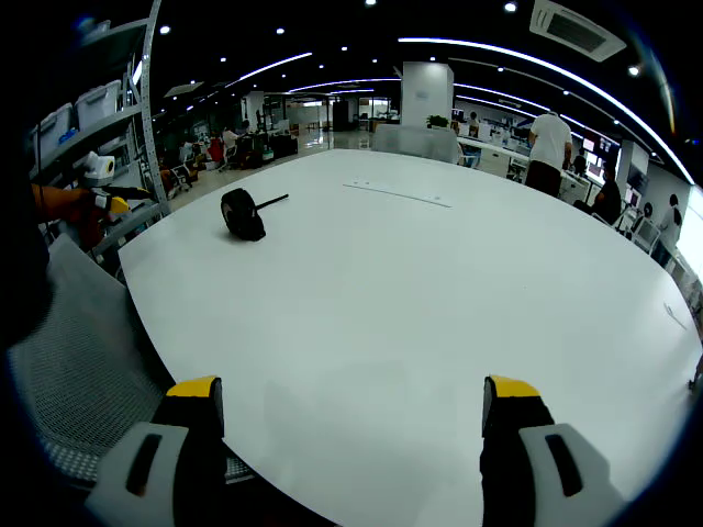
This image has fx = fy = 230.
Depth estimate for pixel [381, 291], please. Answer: 29.1 centimeters.
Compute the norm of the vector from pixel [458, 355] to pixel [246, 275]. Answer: 29.9 centimeters.
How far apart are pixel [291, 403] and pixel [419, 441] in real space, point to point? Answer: 11.5 centimeters.
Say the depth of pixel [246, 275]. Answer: 32.0 centimeters.
